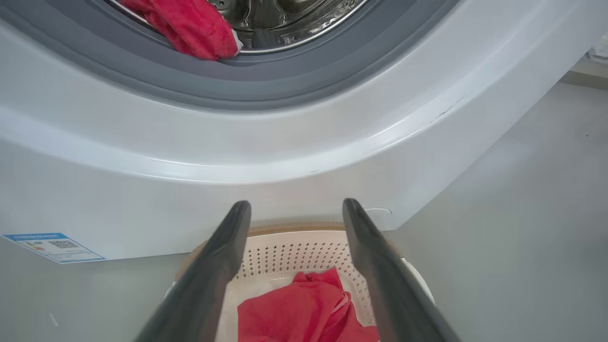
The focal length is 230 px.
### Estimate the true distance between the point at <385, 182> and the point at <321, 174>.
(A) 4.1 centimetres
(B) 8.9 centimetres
B

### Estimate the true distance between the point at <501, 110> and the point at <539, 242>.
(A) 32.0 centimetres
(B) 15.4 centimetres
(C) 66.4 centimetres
C

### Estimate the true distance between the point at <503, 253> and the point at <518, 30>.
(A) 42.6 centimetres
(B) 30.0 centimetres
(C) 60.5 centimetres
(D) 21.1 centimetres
C

